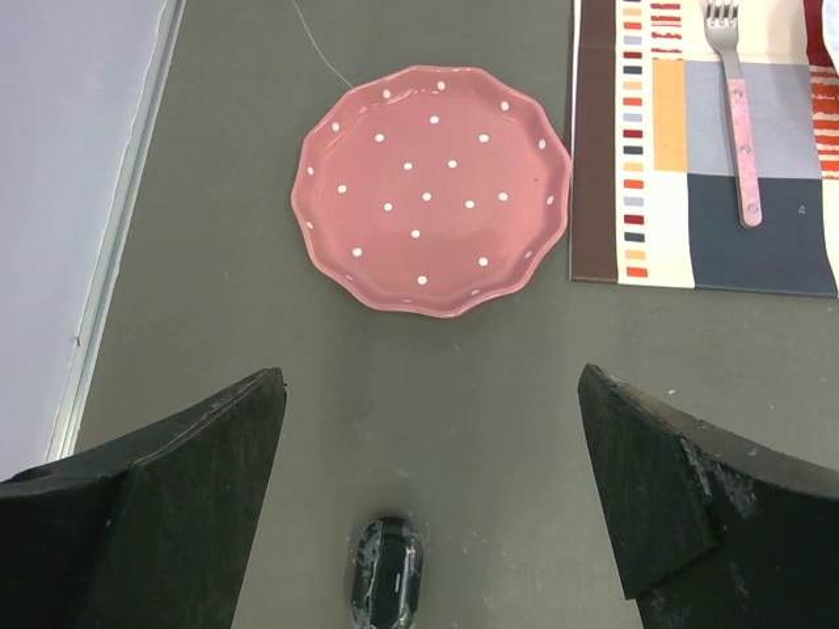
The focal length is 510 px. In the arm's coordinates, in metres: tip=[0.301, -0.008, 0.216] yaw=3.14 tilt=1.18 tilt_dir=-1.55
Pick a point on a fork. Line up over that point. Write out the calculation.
Fork: pixel (721, 19)
Where the gripper would land: (450, 437)
Offset right in the image ~ 0.218 m
Offset up in the image ~ 0.315 m
Image right, in the arm's axes = (cos(yaw), sin(yaw)) = (cos(3.14), sin(3.14)) = (-1.000, 0.002)
Image up, in the arm's axes = (-sin(yaw), cos(yaw)) = (-0.002, -1.000)
Move = offset right * image right + offset up * image up = 0.218 * (-1.000, 0.002) + 0.315 * (-0.002, -1.000) = (-0.219, -0.315) m
New position = tip + move = (0.301, -0.008) + (-0.219, -0.315) = (0.082, -0.323) m
Distance to move = sqrt((-0.219)**2 + (-0.315)**2) = 0.384 m
Lined up to begin with (within 0.02 m)? 0.384 >= 0.02, so no
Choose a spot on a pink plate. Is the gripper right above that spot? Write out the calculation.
Pink plate: pixel (429, 195)
Where the gripper would land: (450, 437)
Offset right in the image ~ -0.012 m
Offset up in the image ~ 0.170 m
Image right, in the arm's axes = (cos(yaw), sin(yaw)) = (cos(3.14), sin(3.14)) = (-1.000, 0.002)
Image up, in the arm's axes = (-sin(yaw), cos(yaw)) = (-0.002, -1.000)
Move = offset right * image right + offset up * image up = -0.012 * (-1.000, 0.002) + 0.170 * (-0.002, -1.000) = (0.012, -0.170) m
New position = tip + move = (0.301, -0.008) + (0.012, -0.170) = (0.313, -0.178) m
Distance to move = sqrt(0.012**2 + (-0.170)**2) = 0.170 m
Lined up (within 0.02 m)? 0.170 >= 0.02, so no
